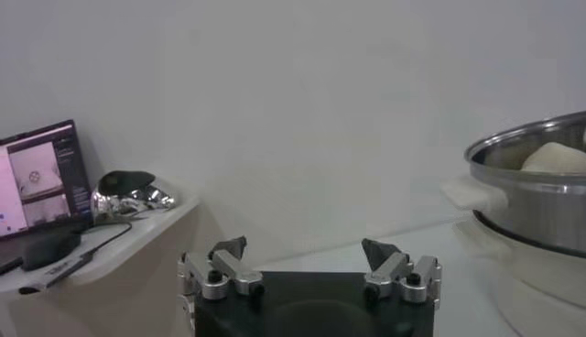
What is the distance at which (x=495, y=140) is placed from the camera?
422 millimetres

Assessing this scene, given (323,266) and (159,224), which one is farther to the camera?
(323,266)

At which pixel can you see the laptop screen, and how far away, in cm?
(38, 179), 72.0 cm

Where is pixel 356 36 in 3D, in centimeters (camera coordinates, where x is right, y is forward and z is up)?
(12.9, 62.1, 27.6)

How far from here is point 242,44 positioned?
0.646 metres

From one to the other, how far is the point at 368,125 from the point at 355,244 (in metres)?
0.273

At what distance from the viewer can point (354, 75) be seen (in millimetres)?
636

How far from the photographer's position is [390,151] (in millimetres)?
659

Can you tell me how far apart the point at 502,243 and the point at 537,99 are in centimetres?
45.4

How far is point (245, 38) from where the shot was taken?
2.112ft

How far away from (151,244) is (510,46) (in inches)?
36.36

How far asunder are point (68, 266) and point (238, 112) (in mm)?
417

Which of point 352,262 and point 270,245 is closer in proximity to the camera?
point 352,262

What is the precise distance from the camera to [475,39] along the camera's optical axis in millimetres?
600

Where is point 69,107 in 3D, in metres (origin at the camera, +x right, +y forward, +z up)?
(-0.541, 0.716, 0.149)

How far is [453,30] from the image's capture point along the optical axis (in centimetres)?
60.0

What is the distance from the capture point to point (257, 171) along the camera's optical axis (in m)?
0.698

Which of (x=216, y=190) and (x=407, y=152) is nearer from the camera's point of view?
(x=407, y=152)
